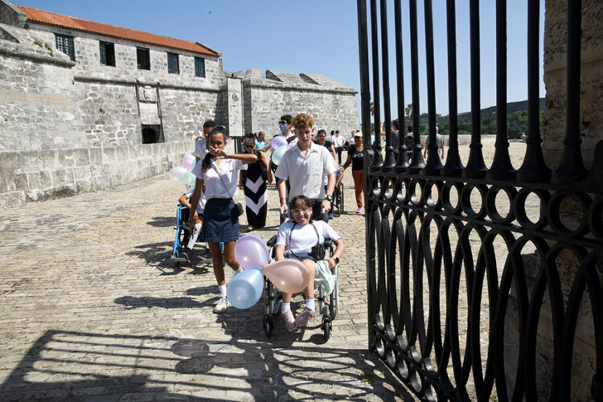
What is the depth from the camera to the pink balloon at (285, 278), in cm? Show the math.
Opposite edges: (263, 274), (308, 274)
True size across the line of sight ≈ 35.0 cm
Size in the image = 308 - 263 = 45 px
Focal length ≈ 470 px
Distance from the camera = focal length * true size / size in the image = 470 * 35.0 / 45 = 365.6 cm
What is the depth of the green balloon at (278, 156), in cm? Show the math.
Opposite edges: (285, 144), (274, 164)
True size across the line of sight ≈ 37.7 cm
Size in the image = sqrt((285 - 274)^2 + (164 - 144)^2) = 23 px
Distance from the camera = focal length * true size / size in the image = 470 * 37.7 / 23 = 770.4 cm
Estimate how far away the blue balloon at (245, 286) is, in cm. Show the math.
Opposite edges: (245, 269), (245, 309)
True size across the line of sight ≈ 31.4 cm
Size in the image = 309 - 269 = 40 px
Distance from the camera = focal length * true size / size in the image = 470 * 31.4 / 40 = 368.9 cm
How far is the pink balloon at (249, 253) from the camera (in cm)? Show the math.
Opposite edges: (249, 233), (249, 269)
True size across the line of sight ≈ 30.9 cm
Size in the image = 269 - 233 = 36 px
Distance from the camera = focal length * true size / size in the image = 470 * 30.9 / 36 = 403.4 cm
